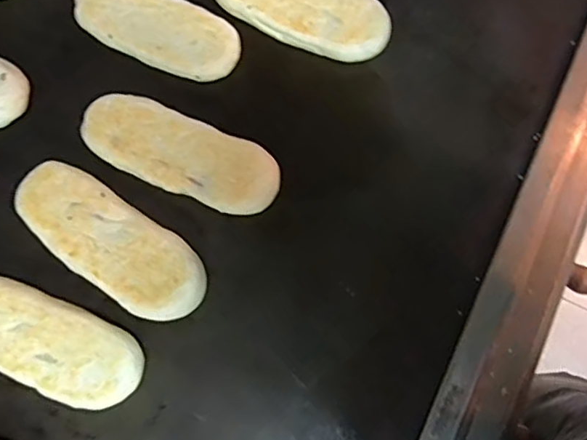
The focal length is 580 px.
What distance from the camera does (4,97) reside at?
0.479m

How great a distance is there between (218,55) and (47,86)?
148 millimetres

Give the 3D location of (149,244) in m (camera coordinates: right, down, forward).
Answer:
(-0.107, 0.017, 0.447)

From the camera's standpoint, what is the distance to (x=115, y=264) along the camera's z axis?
1.465 ft

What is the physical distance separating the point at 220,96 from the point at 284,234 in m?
0.131

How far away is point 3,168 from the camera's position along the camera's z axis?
0.489 m

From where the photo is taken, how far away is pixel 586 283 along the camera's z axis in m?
0.666

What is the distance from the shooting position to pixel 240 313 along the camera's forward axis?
0.452 meters

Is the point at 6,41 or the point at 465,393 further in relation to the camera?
the point at 6,41

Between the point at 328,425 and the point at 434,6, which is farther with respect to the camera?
the point at 434,6

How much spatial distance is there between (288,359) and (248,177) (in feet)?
0.462

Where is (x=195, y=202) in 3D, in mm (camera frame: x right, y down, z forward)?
(-77, -15, 466)

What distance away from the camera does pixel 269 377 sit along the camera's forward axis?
447 millimetres

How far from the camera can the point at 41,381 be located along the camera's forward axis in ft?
1.434

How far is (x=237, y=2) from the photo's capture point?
486mm

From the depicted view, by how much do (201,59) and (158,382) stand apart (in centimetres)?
25.5

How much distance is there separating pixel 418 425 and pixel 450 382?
38 millimetres

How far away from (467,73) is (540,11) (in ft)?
0.332

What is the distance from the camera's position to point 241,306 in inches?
17.81

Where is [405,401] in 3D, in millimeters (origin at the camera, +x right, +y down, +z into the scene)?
(85, 135, 441)

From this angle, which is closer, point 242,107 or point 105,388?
point 105,388
